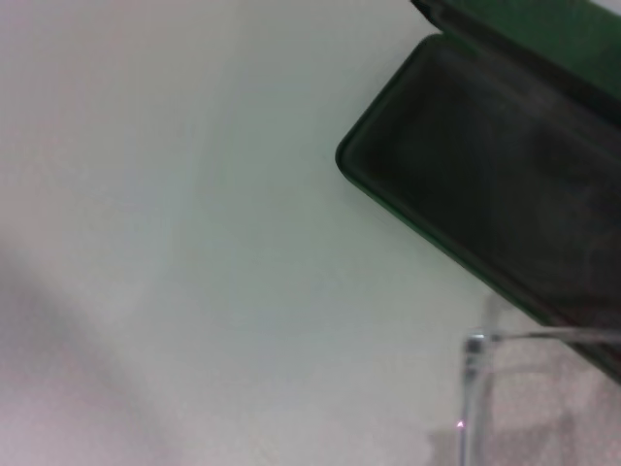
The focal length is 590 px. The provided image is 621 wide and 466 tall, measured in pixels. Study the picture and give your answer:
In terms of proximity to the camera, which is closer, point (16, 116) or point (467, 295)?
point (467, 295)

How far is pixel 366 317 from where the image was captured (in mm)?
224

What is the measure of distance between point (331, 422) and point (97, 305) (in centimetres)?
11.3

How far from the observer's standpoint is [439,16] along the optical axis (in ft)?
0.682

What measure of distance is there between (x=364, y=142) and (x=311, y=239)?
0.143 ft

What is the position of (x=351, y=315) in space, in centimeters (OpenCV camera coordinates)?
(1.3, 3.1, 22.5)

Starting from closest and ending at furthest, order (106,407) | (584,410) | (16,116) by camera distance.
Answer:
(584,410), (106,407), (16,116)

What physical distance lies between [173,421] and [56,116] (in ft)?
0.504

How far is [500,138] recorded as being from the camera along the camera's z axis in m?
0.221

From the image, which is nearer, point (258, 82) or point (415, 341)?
point (415, 341)

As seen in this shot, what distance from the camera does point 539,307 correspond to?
0.207 meters

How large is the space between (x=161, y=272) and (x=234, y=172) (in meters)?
0.052

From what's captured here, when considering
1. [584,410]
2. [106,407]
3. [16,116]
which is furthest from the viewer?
[16,116]

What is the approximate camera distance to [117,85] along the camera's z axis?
0.905 feet

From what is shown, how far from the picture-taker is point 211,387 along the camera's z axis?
23.3cm

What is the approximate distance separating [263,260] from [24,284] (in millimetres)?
112

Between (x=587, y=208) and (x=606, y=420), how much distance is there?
0.072 metres

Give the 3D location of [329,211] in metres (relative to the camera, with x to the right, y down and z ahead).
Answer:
(0.005, -0.009, 0.236)

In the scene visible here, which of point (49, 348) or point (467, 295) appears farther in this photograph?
point (49, 348)

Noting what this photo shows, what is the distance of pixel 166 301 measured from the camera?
24.6cm

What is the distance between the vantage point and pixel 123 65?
0.911ft

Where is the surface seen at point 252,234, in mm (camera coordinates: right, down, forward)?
(-27, 0, 243)

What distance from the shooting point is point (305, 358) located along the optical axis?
226 mm
